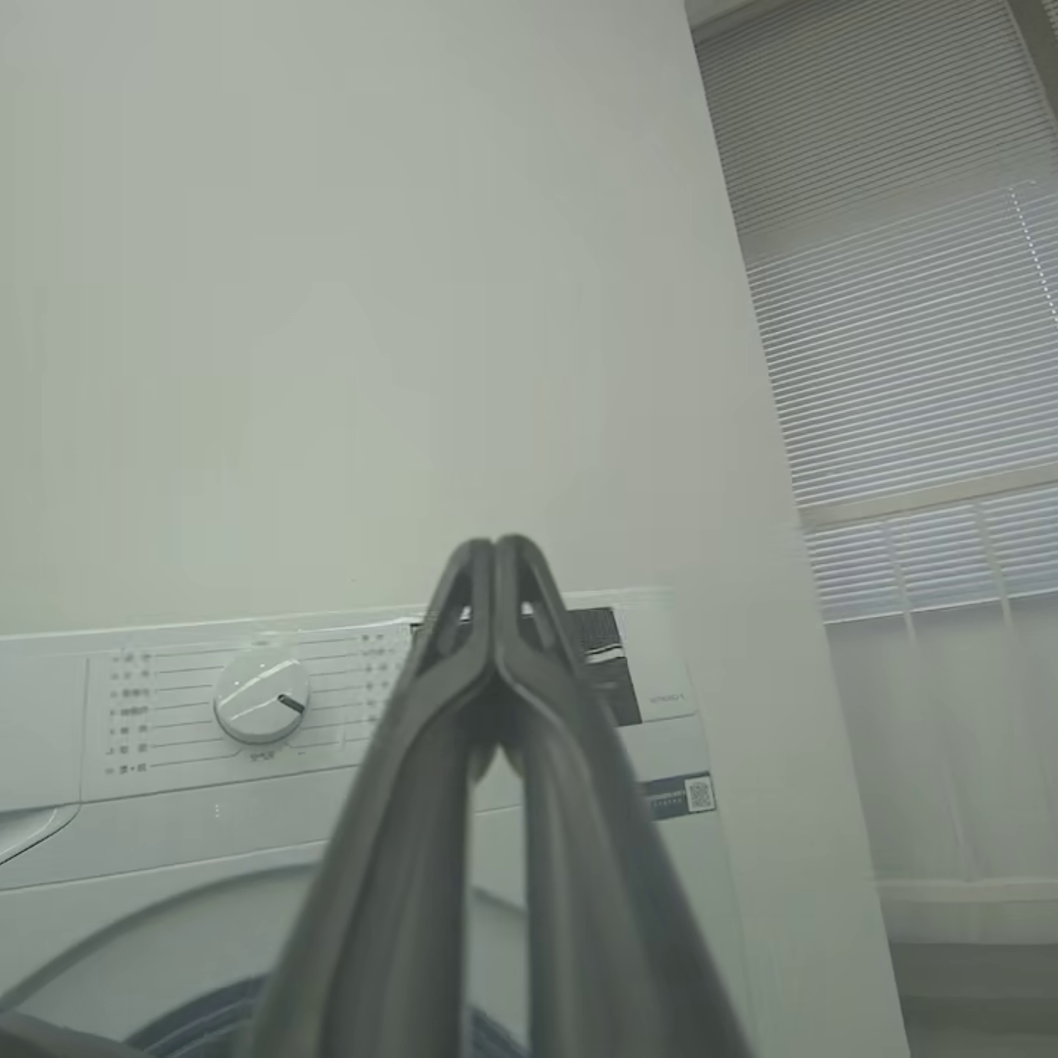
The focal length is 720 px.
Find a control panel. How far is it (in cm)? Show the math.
Position in the image: (263, 698)
Endpoints: (27, 637), (42, 808)
Apparent size = √((42 − 27)² + (808 − 637)²) = 172 px
Real size ≈ 9.5 cm
Depth = focal length × real size ÷ apparent size = 720 × 9.5 ÷ 172 = 39.8 cm
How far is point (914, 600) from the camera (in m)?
1.834
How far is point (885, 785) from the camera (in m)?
1.794
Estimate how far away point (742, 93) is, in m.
2.163
